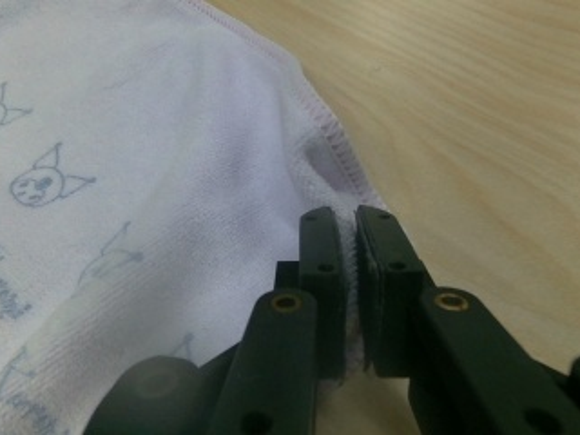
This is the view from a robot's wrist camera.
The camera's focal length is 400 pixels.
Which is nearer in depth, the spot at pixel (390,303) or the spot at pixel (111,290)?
the spot at pixel (390,303)
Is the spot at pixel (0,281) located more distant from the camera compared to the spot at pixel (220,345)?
yes
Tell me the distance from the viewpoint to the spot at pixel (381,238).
8.5 centimeters
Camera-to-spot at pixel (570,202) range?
11.8 centimeters
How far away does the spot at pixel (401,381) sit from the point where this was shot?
9.8 centimeters
